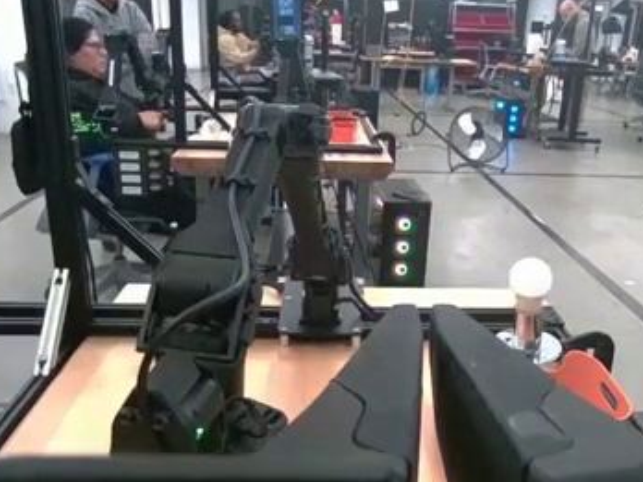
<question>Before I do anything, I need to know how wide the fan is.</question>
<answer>57 centimetres.</answer>
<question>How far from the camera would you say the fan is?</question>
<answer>549 centimetres.</answer>
